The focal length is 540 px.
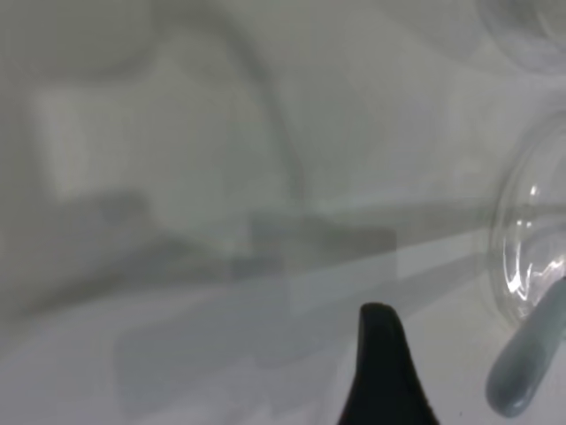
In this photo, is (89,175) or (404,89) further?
(404,89)

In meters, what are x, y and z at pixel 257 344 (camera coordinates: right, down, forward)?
(-0.009, 0.035, 0.150)

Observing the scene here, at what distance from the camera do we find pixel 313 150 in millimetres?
148

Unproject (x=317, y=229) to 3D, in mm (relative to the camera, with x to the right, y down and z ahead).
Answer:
(8, 3, 154)

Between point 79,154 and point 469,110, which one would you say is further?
point 469,110

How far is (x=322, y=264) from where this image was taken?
0.157 m

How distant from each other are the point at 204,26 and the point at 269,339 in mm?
84

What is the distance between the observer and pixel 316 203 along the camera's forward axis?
0.152 metres

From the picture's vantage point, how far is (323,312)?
161 mm

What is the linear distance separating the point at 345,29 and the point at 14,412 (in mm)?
123

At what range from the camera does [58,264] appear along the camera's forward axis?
118 millimetres

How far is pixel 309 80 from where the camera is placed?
144mm

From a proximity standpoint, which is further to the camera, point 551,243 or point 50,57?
point 551,243

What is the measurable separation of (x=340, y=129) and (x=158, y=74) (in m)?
0.053

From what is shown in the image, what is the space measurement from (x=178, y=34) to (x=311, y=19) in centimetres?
3.7

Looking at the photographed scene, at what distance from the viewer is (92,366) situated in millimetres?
126

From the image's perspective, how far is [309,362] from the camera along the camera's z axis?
0.528 ft
